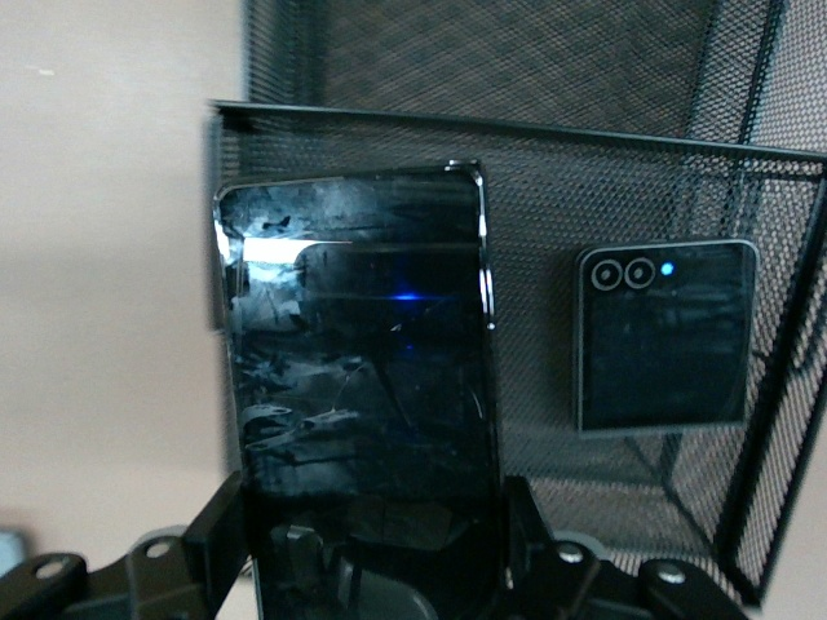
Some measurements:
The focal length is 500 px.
the black flip phone near x=662, y=309 width ... 7.3 centimetres
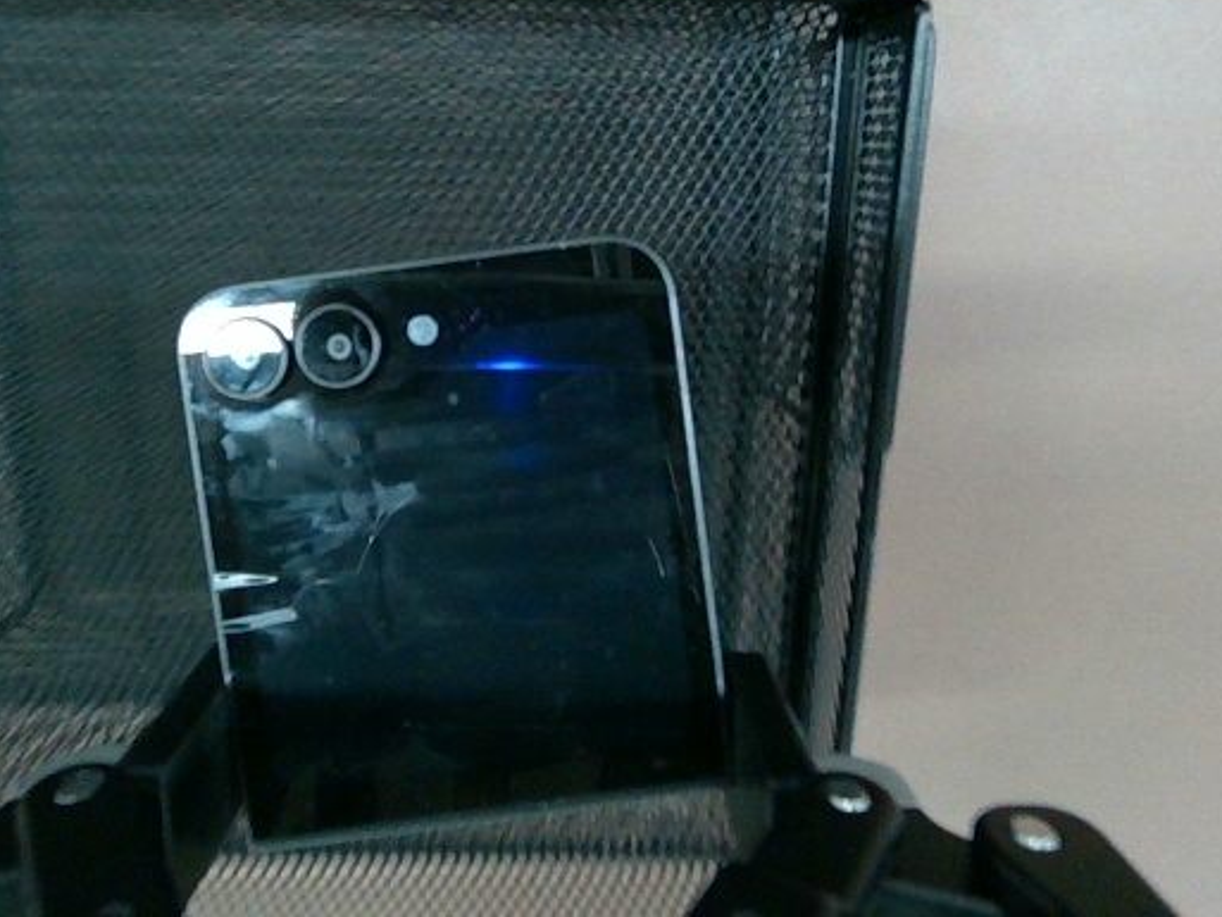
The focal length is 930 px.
the long slim black phone near x=444, y=451 width ... 7.2 centimetres
